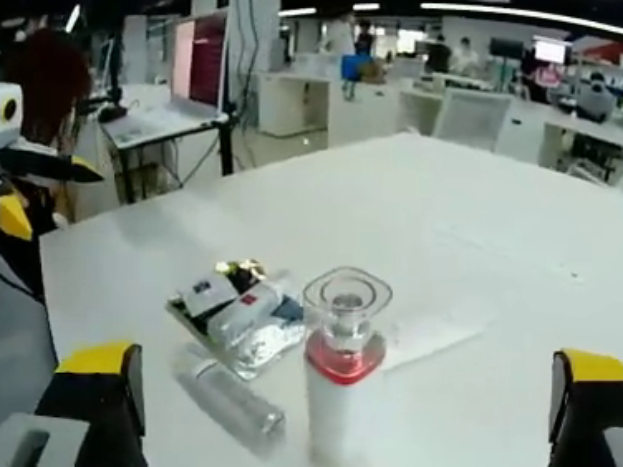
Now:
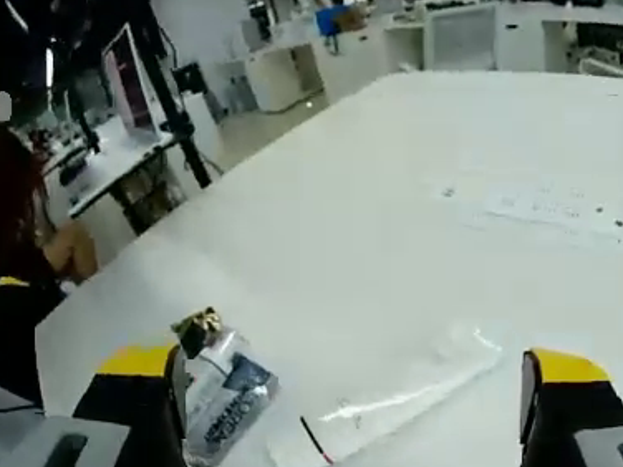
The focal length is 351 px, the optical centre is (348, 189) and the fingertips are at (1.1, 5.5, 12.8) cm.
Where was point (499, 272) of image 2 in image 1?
[485, 285]
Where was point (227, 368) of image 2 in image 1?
[279, 300]
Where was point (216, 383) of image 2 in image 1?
[269, 309]
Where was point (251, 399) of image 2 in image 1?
[294, 329]
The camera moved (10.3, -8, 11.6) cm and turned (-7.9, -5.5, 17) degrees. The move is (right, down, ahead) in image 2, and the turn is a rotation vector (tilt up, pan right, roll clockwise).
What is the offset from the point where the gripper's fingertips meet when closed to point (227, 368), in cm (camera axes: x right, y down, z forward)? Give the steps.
Same point in image 1: (279, 300)
Lens distortion: too large to triangulate
Depth ≈ 27.7 cm
Right of the camera ≈ -11.0 cm
Down from the camera ≈ 16.4 cm
From the fingertips = (right, down, depth) - fingertips = (-11.0, 16.4, 27.7) - (1.1, 5.5, 12.8) = (-12.1, 10.9, 14.9) cm
Between the fingers? no
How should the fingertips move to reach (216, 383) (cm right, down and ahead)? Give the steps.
Same point in image 1: (269, 309)
Lens distortion: too large to triangulate
Depth ≈ 26.2 cm
Right of the camera ≈ -11.8 cm
Down from the camera ≈ 17.3 cm
From the fingertips = (right, down, depth) - fingertips = (-11.8, 17.3, 26.2) - (1.1, 5.5, 12.8) = (-12.9, 11.8, 13.4) cm
Between the fingers? no
